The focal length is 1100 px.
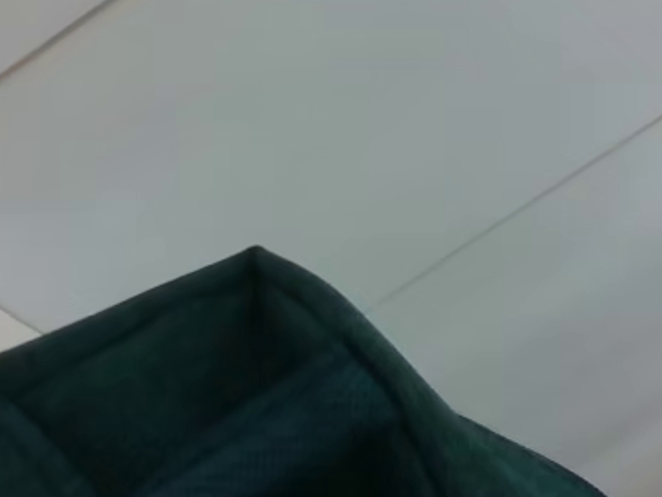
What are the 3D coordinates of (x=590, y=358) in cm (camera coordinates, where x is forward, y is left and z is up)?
(106.0, -24.8, -10.5)

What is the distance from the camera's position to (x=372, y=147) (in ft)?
2.143

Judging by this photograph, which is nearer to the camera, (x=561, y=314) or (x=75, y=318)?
(x=75, y=318)

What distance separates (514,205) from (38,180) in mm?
354

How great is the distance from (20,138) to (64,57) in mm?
51

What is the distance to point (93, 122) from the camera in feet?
1.770

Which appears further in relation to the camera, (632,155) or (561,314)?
(561,314)

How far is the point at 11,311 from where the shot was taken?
0.624 metres

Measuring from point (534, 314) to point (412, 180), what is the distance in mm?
280

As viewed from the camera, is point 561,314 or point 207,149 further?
point 561,314

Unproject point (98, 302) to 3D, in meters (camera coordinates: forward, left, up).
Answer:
(0.652, 0.137, -0.032)

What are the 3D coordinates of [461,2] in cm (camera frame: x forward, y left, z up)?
(59.1, -6.9, 12.9)

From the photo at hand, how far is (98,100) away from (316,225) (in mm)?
196

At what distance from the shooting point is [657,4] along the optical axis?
670mm

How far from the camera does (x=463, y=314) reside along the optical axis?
0.872 metres

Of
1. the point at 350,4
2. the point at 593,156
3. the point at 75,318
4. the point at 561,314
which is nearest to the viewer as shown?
the point at 350,4

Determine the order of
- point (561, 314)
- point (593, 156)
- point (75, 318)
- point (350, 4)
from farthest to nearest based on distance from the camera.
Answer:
point (561, 314), point (593, 156), point (75, 318), point (350, 4)

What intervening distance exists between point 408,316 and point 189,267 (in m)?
0.227

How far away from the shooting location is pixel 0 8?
467 millimetres

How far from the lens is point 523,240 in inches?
32.31

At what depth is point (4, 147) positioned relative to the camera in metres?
0.527

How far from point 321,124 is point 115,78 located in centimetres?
13.3

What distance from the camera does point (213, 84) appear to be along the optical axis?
55.5 centimetres
